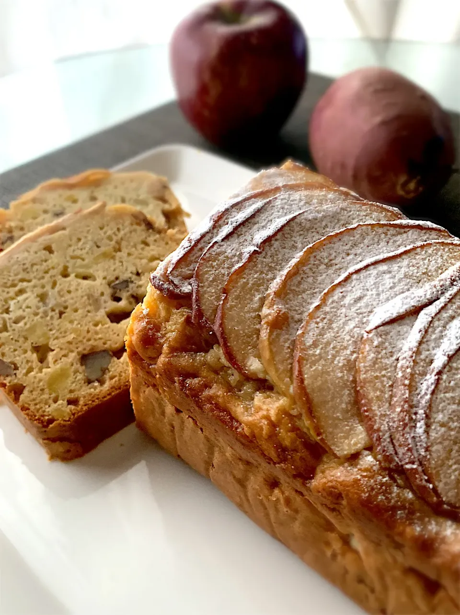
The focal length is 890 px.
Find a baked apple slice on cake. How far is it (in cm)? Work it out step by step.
Pixel: (225, 215)
Endpoints: (151, 278), (314, 173)
Size in pixels = sqrt((314 - 151)^2 + (278 - 173)^2) = 194 px
True size ≈ 6.0 cm
Distance = focal length * true size / size in pixels = 890 * 6.0 / 194 = 27.5 cm
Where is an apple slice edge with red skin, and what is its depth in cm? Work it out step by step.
Pixel: (271, 270)
Endpoints: (219, 342), (347, 194)
Size in pixels = sqrt((347 - 219)^2 + (342 - 194)^2) = 196 px
True size ≈ 5.8 cm
Distance = focal length * true size / size in pixels = 890 * 5.8 / 196 = 26.3 cm
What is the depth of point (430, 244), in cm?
26.3
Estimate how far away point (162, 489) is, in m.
0.281
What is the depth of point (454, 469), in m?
0.224
